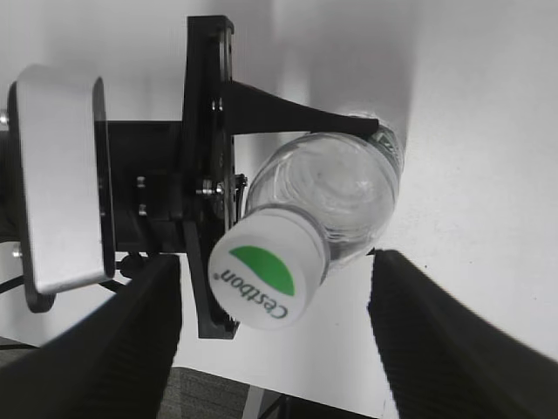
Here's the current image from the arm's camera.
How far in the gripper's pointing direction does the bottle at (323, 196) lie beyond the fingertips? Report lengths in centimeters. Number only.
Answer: 4.7
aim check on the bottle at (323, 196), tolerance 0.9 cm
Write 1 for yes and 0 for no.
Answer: 0
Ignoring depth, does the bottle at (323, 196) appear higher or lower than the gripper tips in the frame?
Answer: higher
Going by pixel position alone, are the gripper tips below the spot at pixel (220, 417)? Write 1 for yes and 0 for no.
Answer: 0
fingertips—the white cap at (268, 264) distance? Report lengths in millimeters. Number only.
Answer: 8
